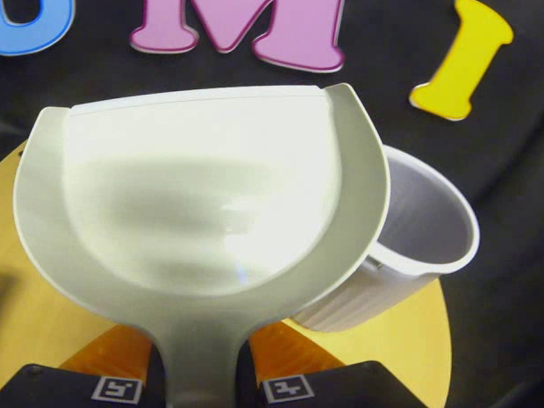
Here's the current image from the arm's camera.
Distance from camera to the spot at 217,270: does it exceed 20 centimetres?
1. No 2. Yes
1
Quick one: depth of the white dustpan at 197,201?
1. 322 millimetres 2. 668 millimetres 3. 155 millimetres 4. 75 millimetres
3
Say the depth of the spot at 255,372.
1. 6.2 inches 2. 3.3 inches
2
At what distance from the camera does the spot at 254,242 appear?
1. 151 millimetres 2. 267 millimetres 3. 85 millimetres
1
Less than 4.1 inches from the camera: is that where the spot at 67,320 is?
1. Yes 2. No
2
